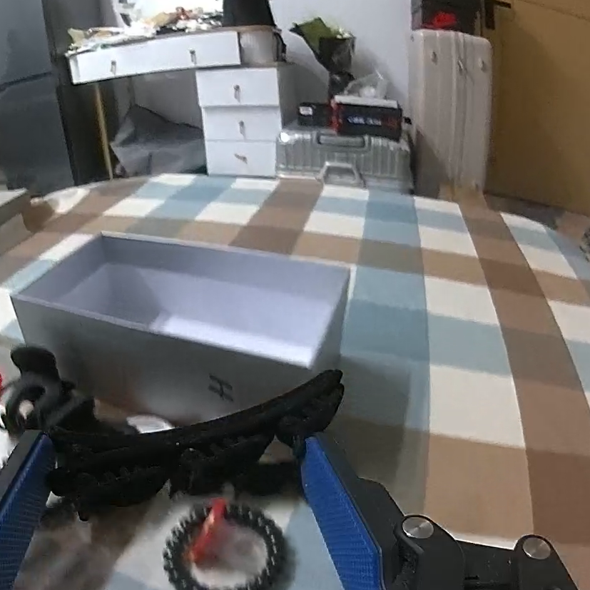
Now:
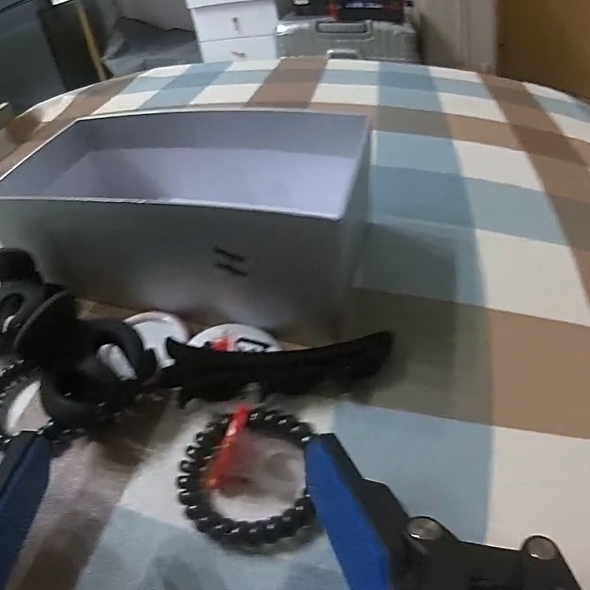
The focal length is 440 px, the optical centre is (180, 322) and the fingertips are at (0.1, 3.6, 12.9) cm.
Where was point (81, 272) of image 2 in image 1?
[92, 374]
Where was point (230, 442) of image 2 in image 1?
[208, 526]
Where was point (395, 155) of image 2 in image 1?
[370, 290]
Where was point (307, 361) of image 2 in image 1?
[274, 467]
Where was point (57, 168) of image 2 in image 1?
[77, 275]
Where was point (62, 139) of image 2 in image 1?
[83, 252]
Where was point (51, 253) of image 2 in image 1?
[68, 355]
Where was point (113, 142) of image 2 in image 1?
[126, 259]
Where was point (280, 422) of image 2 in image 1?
[249, 516]
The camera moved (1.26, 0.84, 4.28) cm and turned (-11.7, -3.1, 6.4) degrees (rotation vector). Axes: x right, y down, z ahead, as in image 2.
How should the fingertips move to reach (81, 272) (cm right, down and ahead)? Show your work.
In image 1: (92, 374)
Lens distortion: small
With the camera's turn undone = (92, 374) rotated by (11.7, 3.1, -6.4) degrees = (118, 292)
Disparity in x = 118 − 81 = 37 px
Pixels from centre = 118 − 180 = -62 px
Depth = (focal length × move right − pixels from centre × move ahead) / disparity = (440 × 1.26 − (-62) × 4.28) / 37 = (554.4 − (-265.36)) / 37 = 819.76 / 37 = 22.2 cm
Right of the camera = (x − centre x) × depth / focal length = (81 − 180) × 22.2 / 440 = -5.0 cm
Down from the camera = (y − centre y) × depth / focal length = (272 − 322) × 22.2 / 440 = -2.5 cm
Offset = (right, down, depth) − fingertips = (-5.0, -2.5, 22.2) − (0.1, 3.6, 12.9) = (-5.1, -6.1, 9.3) cm
Would closing now pinch that exact spot? no
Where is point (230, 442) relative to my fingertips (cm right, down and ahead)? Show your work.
In image 1: (208, 526)
Lens distortion: too large to triangulate
Depth ≈ 13.5 cm
Right of the camera = (x − centre x) × depth / focal length = (230 − 180) × 13.5 / 440 = 1.5 cm
Down from the camera = (y − centre y) × depth / focal length = (442 − 322) × 13.5 / 440 = 3.7 cm
Offset = (right, down, depth) − fingertips = (1.5, 3.7, 13.5) − (0.1, 3.6, 12.9) = (1.4, 0.1, 0.6) cm
Would closing now pinch that exact spot? maybe
